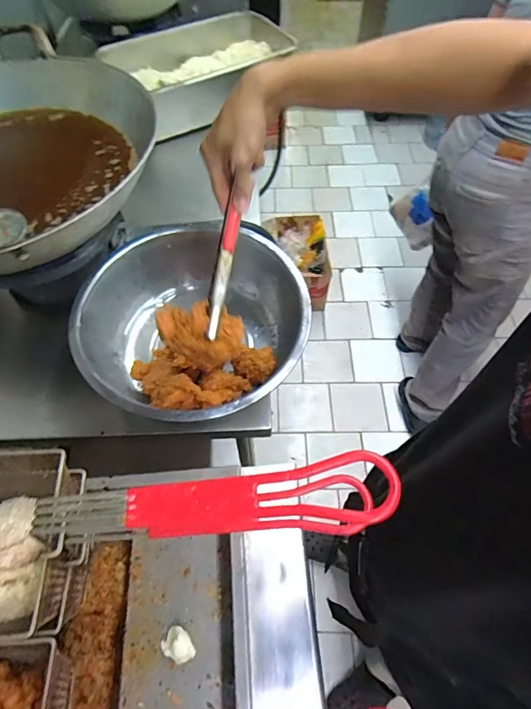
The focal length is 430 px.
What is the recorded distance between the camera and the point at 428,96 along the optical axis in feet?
1.369

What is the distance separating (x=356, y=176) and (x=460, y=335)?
1.606 m

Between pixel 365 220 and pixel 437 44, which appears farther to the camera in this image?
pixel 365 220

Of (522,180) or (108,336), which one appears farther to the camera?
(522,180)

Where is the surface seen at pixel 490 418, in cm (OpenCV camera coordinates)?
(16.4, 4.6, 31.8)

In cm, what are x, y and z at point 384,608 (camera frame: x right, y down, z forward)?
(12.0, 25.7, 45.1)

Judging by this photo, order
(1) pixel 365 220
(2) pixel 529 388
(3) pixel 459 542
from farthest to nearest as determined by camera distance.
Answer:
(1) pixel 365 220 > (3) pixel 459 542 > (2) pixel 529 388

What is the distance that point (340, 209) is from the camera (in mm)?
2360

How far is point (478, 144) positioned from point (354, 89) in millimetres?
773

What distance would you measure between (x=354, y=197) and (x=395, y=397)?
1262 millimetres

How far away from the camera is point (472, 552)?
0.308 metres

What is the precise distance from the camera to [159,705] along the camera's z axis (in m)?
0.580

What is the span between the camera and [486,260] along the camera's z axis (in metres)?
1.126

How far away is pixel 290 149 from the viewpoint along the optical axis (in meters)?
2.617

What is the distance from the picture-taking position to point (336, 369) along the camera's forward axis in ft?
5.830

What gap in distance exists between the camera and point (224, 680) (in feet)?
1.941

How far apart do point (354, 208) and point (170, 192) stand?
1549mm

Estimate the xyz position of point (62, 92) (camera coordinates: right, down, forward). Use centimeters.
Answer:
(-42.8, -55.4, 87.6)

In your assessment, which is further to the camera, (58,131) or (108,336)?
(58,131)

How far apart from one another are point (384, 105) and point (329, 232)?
1.815 metres

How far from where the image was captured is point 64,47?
1463mm

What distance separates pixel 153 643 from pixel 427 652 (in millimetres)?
391

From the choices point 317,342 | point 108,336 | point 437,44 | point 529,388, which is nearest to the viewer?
point 529,388
